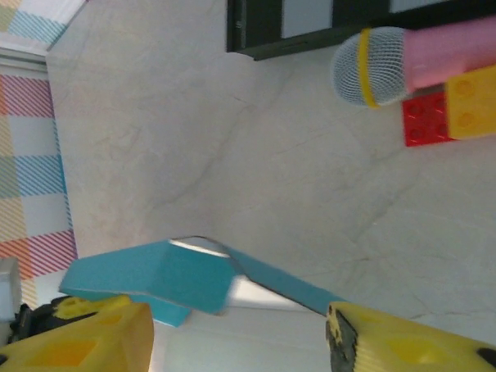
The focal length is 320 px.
am I lined up on the paper box at (185,274) to within 4cm -> yes
How much do the fingers need to go left or right to get in line with the yellow brick at (472,92)? Use centimetres. Tell me briefly. -> From here, 11.7cm right.
How big is the sideways gap from the hand to the pink cylinder, and which way? Use centimetres. Tell me briefly. -> It's 11.8cm right.
For the yellow brick at (472,92), give the up-or-down offset from the gripper's boresight in the wrist image. Use centimetres. Tell me briefly. -> 5.0cm up relative to the gripper axis.
To center the gripper's aim on the pink cylinder, which vertical direction in the camera picture? Tell me briefly. -> Needs to go up.
